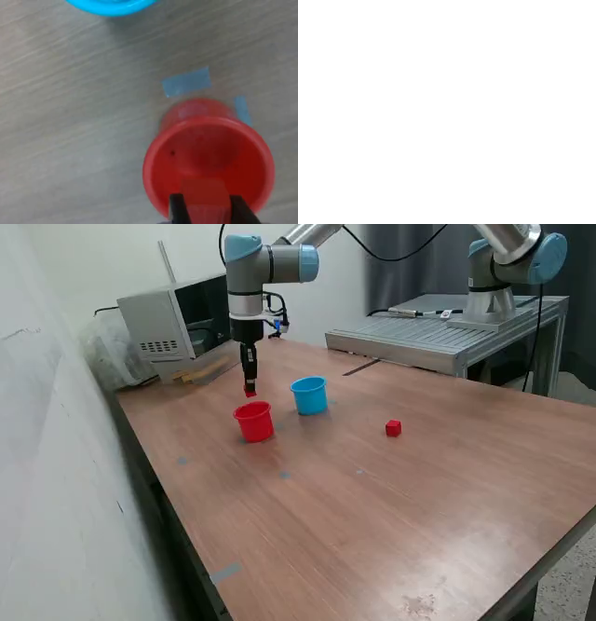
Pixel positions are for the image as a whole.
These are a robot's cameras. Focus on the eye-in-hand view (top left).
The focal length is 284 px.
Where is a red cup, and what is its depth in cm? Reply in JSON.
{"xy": [195, 149], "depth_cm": 27.8}
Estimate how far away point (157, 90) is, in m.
0.268
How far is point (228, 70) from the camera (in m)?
0.256
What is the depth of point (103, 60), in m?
0.263
